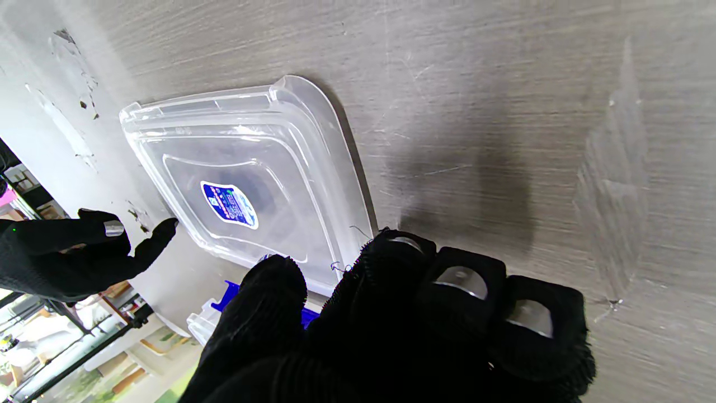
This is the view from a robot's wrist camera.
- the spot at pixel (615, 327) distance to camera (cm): 12.4
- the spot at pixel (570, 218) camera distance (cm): 10.8
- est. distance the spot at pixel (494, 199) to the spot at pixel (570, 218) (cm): 2.5
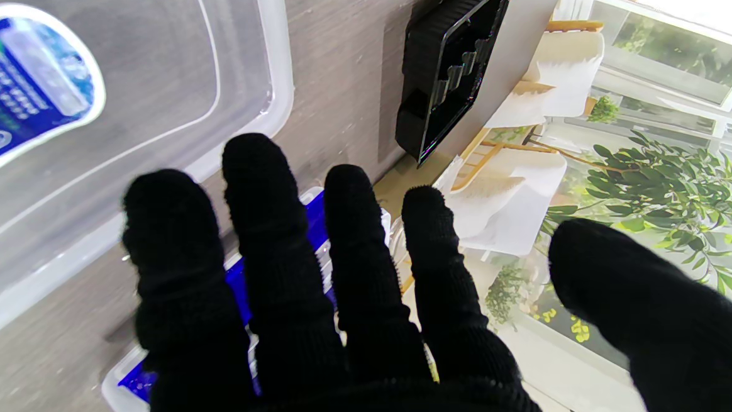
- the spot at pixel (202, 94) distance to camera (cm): 15.1
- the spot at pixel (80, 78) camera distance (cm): 10.4
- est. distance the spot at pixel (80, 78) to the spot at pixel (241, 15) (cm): 6.9
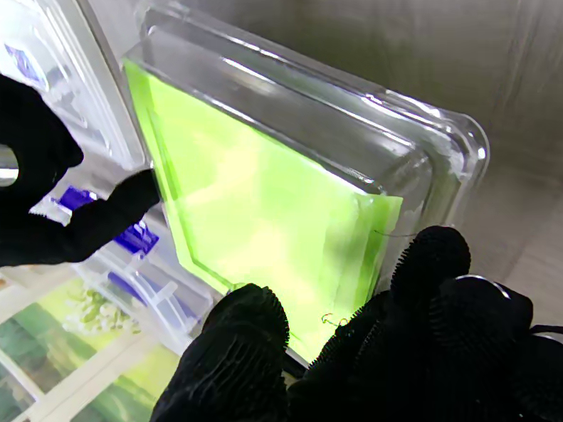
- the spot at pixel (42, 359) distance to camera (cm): 72.3
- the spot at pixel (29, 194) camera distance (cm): 18.9
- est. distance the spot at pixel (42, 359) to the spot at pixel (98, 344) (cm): 9.5
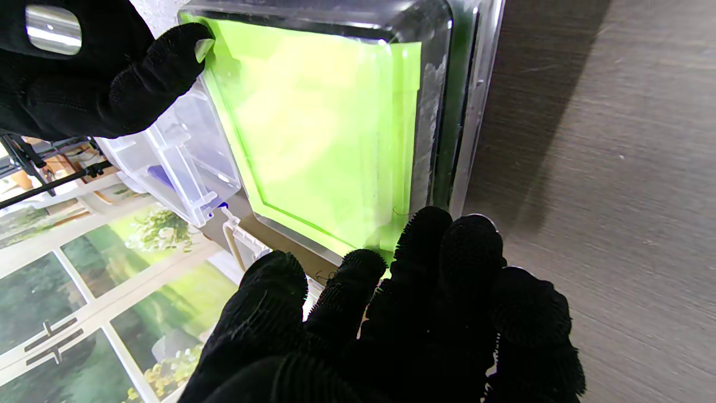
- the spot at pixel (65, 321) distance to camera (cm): 48.3
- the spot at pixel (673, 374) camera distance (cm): 14.0
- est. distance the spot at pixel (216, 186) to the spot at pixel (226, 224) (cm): 7.4
